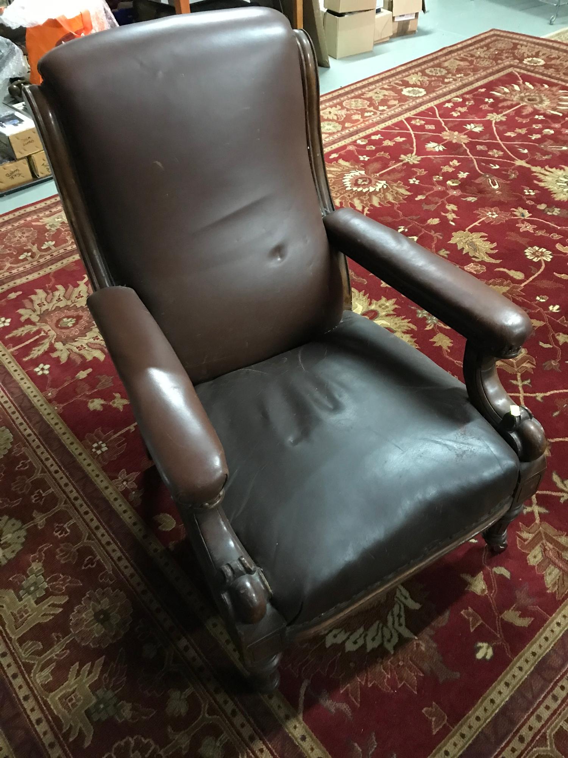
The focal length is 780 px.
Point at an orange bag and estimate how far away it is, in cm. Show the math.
Position in the image: (53, 38)
Endpoints: (28, 57), (88, 10)
Size in the image = √((88 - 28)² + (57 - 10)²) = 76 px
Actual size ≈ 27.1 cm
Depth = focal length × actual size / size in the image = 780 × 27.1 / 76 = 278.1 cm
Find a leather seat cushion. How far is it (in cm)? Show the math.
Position in the image: (351, 464)
Endpoints: (226, 491), (497, 434)
Size in the image = √((497 - 226)² + (491 - 434)²) = 277 px
Actual size ≈ 47.5 cm
Depth = focal length × actual size / size in the image = 780 × 47.5 / 277 = 133.8 cm
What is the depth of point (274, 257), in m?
1.525
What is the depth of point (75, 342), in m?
2.181
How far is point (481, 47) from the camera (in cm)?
378.2
